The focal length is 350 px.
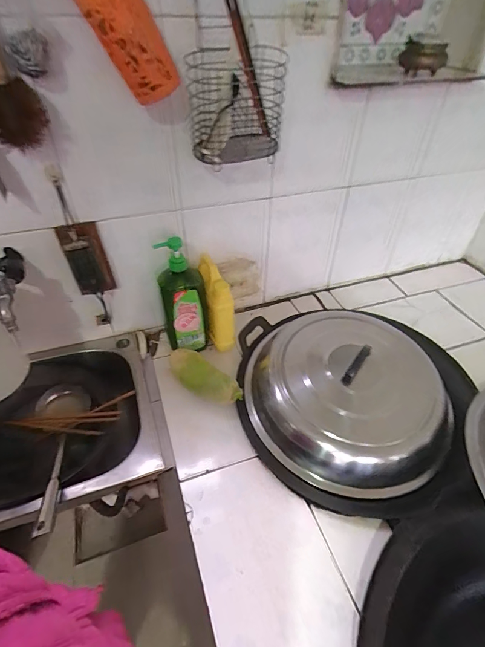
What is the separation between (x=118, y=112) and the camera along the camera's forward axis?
56.4cm

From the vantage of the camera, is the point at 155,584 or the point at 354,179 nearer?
the point at 354,179

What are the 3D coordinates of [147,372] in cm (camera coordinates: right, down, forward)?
(-22.5, 11.5, 83.2)

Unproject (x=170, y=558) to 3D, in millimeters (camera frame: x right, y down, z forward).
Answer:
(-242, 794, 1192)

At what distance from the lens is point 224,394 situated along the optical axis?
27.90 inches

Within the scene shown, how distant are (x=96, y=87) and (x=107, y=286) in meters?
0.375

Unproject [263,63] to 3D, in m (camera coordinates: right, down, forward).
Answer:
(0.036, -0.435, 0.592)

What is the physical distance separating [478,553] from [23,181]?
0.946 metres

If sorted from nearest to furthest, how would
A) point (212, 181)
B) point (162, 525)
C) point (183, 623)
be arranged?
point (212, 181), point (183, 623), point (162, 525)

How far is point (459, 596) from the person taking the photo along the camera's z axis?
0.562 meters

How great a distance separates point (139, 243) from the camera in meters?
0.736

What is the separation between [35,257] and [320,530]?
0.702 m

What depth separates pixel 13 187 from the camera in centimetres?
58.5

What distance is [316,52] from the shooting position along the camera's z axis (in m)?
0.612

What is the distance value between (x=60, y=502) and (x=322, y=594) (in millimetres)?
432

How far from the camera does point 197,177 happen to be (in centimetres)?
66.2

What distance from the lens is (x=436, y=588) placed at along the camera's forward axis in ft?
1.837

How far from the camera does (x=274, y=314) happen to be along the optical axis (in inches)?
39.50

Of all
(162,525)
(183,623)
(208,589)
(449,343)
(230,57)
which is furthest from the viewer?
(162,525)

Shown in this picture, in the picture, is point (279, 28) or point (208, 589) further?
point (279, 28)

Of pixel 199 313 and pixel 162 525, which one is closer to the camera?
pixel 199 313

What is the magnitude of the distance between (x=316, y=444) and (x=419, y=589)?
26.4 cm

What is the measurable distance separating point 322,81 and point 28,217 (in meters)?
0.589
